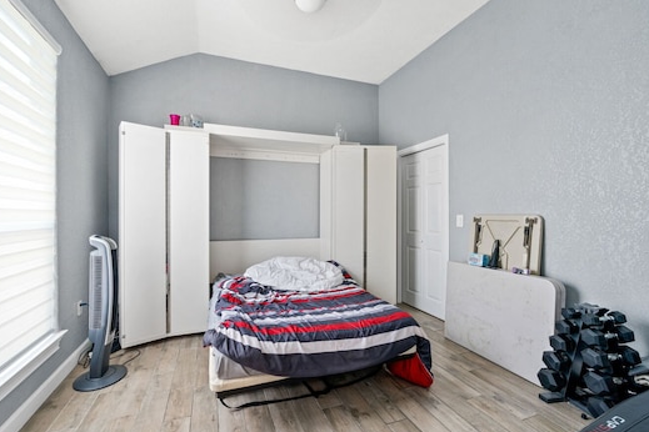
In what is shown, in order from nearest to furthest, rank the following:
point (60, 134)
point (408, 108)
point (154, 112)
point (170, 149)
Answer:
point (60, 134)
point (170, 149)
point (154, 112)
point (408, 108)

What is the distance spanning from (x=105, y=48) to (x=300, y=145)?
80.8 inches

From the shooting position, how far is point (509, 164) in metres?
2.63

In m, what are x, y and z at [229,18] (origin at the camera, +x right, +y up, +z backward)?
(-0.94, 1.91, -2.78)

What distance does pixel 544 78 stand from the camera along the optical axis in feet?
7.76

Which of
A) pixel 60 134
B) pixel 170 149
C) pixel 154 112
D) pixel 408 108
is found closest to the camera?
pixel 60 134

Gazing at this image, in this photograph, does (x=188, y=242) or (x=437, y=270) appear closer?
(x=188, y=242)

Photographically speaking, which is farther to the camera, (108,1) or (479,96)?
(479,96)

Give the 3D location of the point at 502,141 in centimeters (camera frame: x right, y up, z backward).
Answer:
(151, 64, -268)

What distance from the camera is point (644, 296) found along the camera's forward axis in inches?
73.9

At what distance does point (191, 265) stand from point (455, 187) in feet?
9.04

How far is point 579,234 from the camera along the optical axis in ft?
7.13

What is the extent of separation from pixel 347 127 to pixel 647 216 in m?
3.00

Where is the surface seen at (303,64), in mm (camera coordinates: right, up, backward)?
(-291, 1897, -3676)

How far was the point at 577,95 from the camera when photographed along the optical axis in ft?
7.16

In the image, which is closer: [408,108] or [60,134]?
[60,134]

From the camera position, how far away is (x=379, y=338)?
1885mm

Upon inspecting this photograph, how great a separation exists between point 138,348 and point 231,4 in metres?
3.20

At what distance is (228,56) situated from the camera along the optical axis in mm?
3463

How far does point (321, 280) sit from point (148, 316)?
163cm

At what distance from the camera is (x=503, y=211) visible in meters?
2.68

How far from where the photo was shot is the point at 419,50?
3.51 m

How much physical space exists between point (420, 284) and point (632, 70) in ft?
8.40
